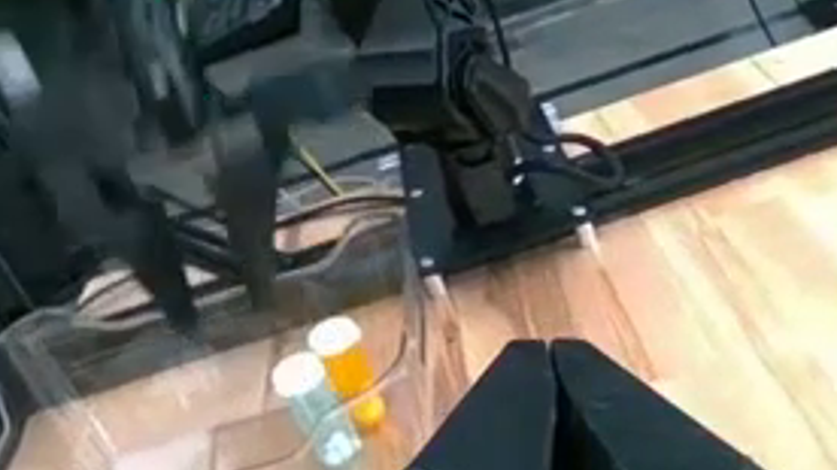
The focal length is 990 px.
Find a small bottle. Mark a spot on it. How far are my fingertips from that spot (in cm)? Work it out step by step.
Where the fingertips would meet: at (561, 375), depth ≈ 10.9 cm
Small bottle: at (301, 380), depth ≈ 52.2 cm
Forward = object depth − fingertip depth = 52.2 − 10.9 = 41.3 cm
Right of the fingertips ≈ -9.8 cm
Down from the fingertips ≈ 7.3 cm
Distance = √(forward² + right² + down²) = √(41.3² + (-9.8)² + 7.3²) = 43.1 cm
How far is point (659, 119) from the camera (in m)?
0.780
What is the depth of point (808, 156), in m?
0.672
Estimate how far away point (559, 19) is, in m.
3.583
